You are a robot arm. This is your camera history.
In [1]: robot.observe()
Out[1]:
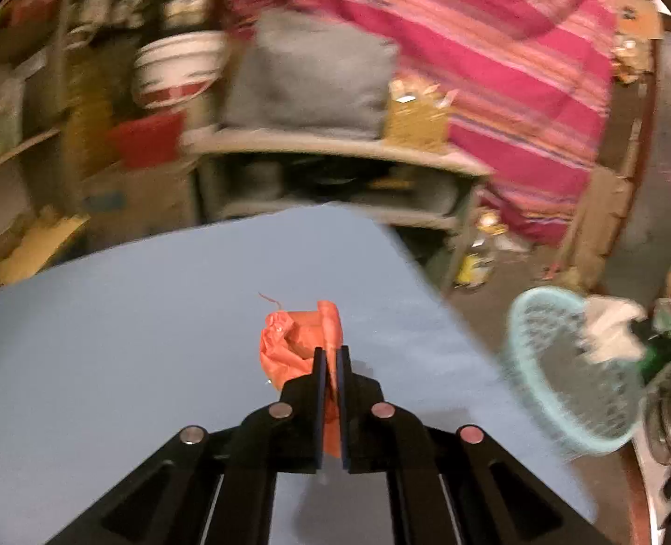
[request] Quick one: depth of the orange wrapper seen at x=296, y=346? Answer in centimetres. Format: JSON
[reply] {"result_cm": 13.4}
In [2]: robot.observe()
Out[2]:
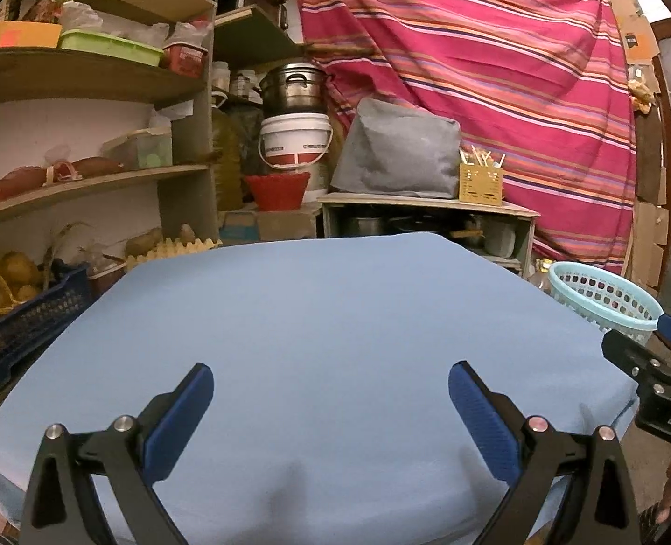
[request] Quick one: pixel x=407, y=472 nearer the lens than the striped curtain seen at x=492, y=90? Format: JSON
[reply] {"result": true}
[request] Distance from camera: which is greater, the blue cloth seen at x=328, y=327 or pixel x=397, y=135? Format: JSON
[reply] {"result": "pixel x=397, y=135"}
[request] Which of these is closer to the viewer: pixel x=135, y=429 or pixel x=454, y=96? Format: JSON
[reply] {"result": "pixel x=135, y=429"}
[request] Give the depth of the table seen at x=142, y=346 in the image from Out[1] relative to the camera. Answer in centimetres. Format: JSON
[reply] {"result_cm": 23.1}
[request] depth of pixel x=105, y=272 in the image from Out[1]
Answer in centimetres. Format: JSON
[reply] {"result_cm": 30.2}
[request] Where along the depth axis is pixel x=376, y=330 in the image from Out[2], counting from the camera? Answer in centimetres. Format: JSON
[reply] {"result_cm": 29.8}
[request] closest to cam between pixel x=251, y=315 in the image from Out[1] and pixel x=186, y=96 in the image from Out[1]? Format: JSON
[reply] {"result": "pixel x=251, y=315 in the image from Out[1]"}
